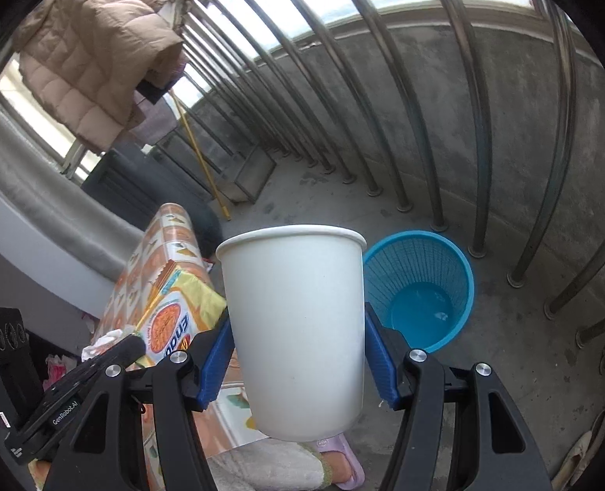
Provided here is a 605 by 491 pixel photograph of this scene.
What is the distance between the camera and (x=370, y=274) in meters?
0.51

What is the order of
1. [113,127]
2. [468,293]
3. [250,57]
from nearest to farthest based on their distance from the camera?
[468,293], [113,127], [250,57]

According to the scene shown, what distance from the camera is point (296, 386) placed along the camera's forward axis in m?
0.08

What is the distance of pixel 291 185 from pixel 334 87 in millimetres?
594

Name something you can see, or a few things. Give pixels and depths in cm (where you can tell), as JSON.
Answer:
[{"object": "packet", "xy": [175, 309]}, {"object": "white paper cup", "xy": [296, 329], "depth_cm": 8.2}, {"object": "blue basket", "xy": [420, 290], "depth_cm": 56.2}]

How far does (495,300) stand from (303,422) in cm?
61.0

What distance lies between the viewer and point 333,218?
0.91 m

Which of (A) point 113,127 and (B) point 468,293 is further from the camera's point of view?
(A) point 113,127

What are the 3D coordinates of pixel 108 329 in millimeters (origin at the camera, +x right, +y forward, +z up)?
(-528, 463, -227)

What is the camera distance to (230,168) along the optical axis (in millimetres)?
1341

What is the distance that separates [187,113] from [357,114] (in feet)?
3.82

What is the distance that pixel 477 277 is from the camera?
500 mm

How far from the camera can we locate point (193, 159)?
1.48 m

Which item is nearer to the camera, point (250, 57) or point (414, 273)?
point (414, 273)

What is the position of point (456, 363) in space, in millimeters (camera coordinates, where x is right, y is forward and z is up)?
(367, 429, -274)

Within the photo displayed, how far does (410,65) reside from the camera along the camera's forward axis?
0.39 meters

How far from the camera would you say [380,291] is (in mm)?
546

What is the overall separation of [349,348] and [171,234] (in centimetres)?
57.4
